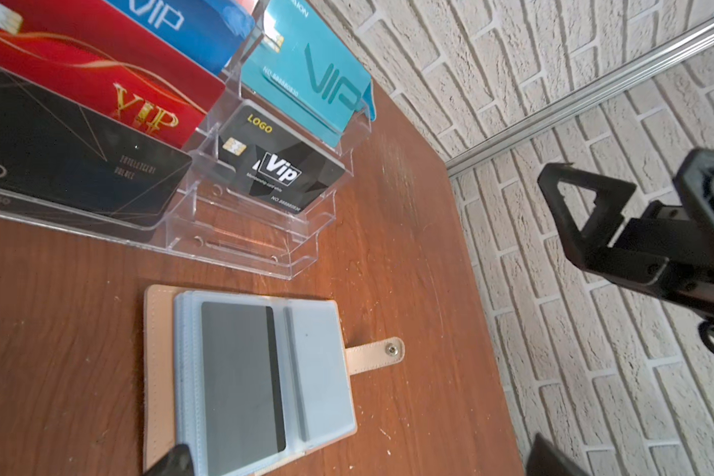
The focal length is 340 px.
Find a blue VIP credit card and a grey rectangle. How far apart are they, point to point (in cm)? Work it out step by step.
Blue VIP credit card: pixel (302, 70), depth: about 21.5 cm
Grey rectangle: pixel (242, 380), depth: about 20.1 cm
Offset across the image: about 18.2 cm
Depth offset = 21.5 - 20.1 = 1.4 cm
Distance = sqrt(offset across the image^2 + depth offset^2) = sqrt(18.2^2 + 1.4^2) = 18.3 cm
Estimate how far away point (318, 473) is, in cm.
24.3
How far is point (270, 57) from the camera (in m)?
0.20
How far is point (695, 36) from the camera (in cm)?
63.3
